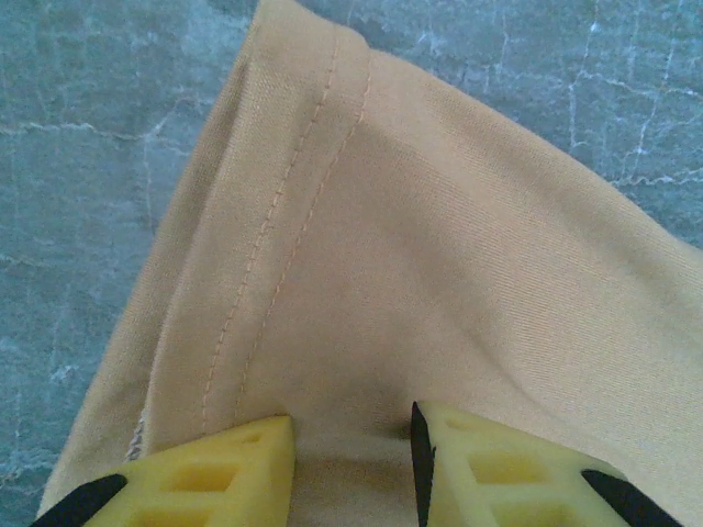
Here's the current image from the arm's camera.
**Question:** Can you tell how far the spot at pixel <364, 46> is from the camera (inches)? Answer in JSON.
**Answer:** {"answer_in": 3.2}

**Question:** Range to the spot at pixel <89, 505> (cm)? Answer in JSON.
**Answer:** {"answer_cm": 5.8}

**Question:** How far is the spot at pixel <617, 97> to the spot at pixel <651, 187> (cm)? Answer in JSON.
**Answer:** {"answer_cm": 2.2}

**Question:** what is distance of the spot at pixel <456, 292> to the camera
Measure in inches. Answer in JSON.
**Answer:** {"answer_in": 3.6}

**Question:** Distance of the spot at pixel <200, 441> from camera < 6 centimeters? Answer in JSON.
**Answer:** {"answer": false}

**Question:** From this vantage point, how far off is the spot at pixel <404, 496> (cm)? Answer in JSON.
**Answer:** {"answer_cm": 9.9}

